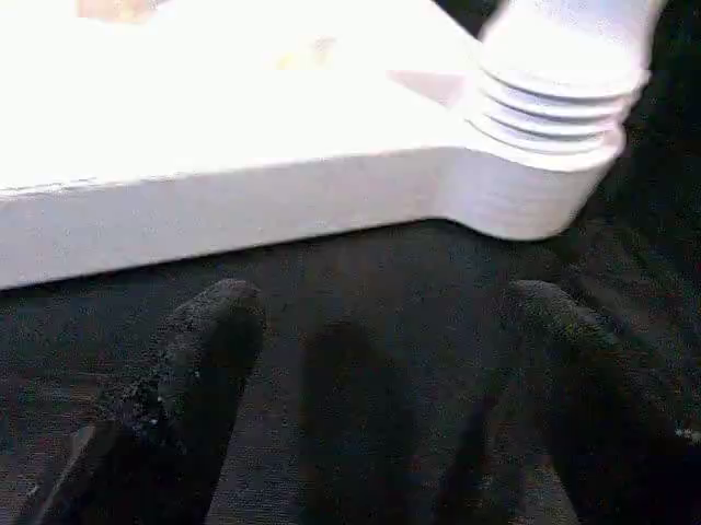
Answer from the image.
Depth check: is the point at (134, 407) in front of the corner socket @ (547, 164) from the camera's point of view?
Yes.
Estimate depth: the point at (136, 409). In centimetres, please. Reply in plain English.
The point at (136, 409) is at a depth of 6.3 centimetres.
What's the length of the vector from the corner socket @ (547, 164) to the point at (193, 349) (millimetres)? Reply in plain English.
The corner socket @ (547, 164) and the point at (193, 349) sit about 156 millimetres from each other.
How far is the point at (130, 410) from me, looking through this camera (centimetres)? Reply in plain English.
Measured from the camera, the point at (130, 410) is 6.2 centimetres away.
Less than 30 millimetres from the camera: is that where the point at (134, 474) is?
No.
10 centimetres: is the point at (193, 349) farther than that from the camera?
No.
